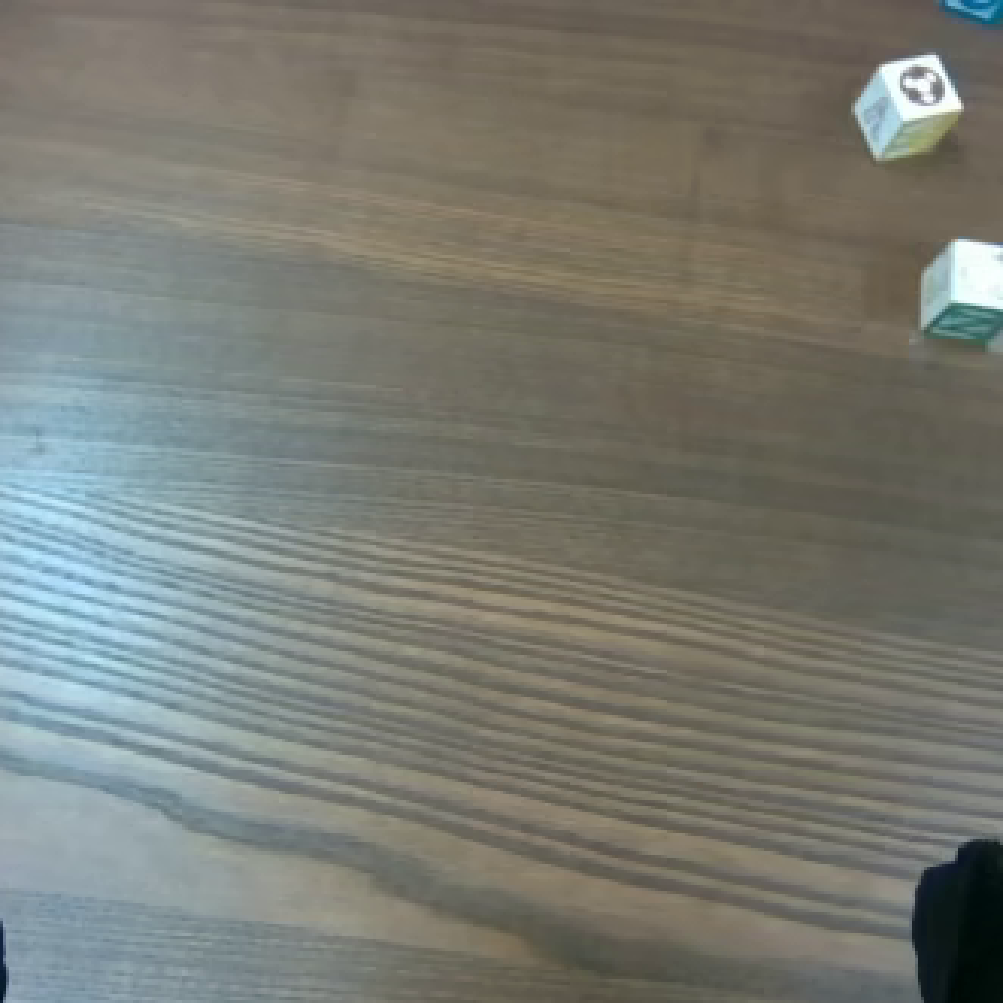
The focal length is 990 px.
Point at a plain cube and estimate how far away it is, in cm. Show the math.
Location: (968, 292)
Endpoints: (964, 341), (979, 242)
Apparent span = sqrt((979 - 964)**2 + (341 - 242)**2) = 100 px
Actual span ~ 4.1 cm
Distance from the camera = focal length * actual span / apparent span = 990 * 4.1 / 100 = 40.6 cm
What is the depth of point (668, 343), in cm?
42.7
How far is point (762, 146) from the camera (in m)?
0.454
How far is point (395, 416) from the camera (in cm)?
41.2
